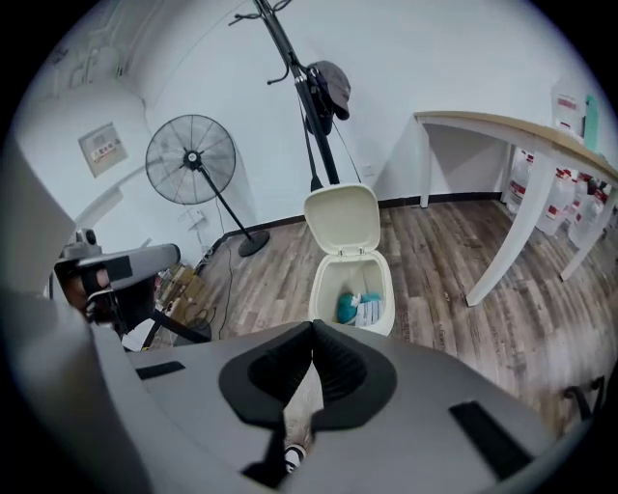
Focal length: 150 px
**Work out how far pixel (412, 327) is from the camera's viewpoint.**
The camera is separated from pixel (412, 327) by 57.1 cm.

**Report the depth value at the bin at pixel (328, 285).**
The bin at pixel (328, 285) lies at roughly 52.3 cm from the camera.

**Pixel (375, 301) or pixel (429, 266), farther from camera?**
Of pixel (375, 301) and pixel (429, 266), the one with the larger depth is pixel (429, 266).

**What distance is pixel (305, 267) from the camera at?**
From the look of it, pixel (305, 267) is 111.5 cm from the camera.

**distance from camera to pixel (414, 127)?**
The camera sees pixel (414, 127) at a depth of 75.8 cm.

**Depth reading at pixel (184, 327)?**
Pixel (184, 327) lies at roughly 80.2 cm from the camera.

**Find the depth of pixel (214, 178).**
The camera is separated from pixel (214, 178) by 113.9 cm.

